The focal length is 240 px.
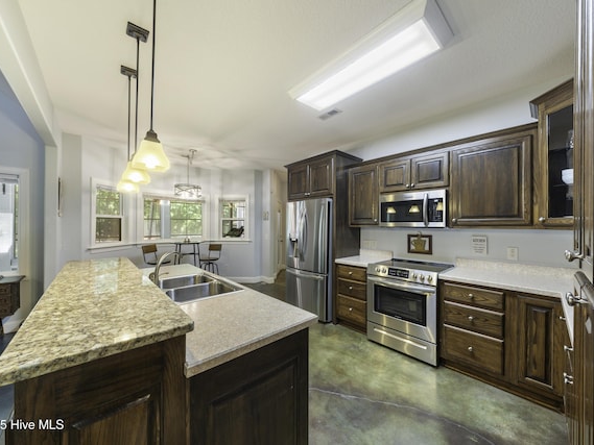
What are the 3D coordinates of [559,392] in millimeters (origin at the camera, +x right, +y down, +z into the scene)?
(1871, 1211, 1680)

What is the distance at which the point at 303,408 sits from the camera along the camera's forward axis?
1.18 meters

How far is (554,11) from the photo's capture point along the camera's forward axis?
138cm

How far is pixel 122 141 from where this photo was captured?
3.81 metres

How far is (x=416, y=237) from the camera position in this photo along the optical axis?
2997 millimetres

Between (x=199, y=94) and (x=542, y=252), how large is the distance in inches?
139

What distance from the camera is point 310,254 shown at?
11.3 ft

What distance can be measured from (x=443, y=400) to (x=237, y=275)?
4560 millimetres

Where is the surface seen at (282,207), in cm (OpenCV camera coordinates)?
(-39, -41, 674)

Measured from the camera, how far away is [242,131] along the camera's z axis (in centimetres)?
331

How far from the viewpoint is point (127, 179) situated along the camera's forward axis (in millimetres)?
2319

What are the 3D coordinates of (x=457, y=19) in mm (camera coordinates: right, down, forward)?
(985, -1244, 1454)

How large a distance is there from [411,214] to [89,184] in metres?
4.62

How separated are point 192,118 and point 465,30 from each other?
8.84ft

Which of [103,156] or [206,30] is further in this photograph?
[103,156]

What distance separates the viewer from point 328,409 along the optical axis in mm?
1805

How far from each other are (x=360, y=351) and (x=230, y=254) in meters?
3.86

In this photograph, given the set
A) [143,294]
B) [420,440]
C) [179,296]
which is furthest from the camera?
[179,296]

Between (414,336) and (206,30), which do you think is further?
(414,336)

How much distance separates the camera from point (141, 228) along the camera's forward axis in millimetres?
4700

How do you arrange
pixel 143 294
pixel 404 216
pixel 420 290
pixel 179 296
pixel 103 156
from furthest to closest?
pixel 103 156, pixel 404 216, pixel 420 290, pixel 179 296, pixel 143 294

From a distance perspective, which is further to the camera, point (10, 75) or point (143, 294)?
point (10, 75)

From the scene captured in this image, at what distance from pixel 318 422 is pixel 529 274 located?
7.38ft
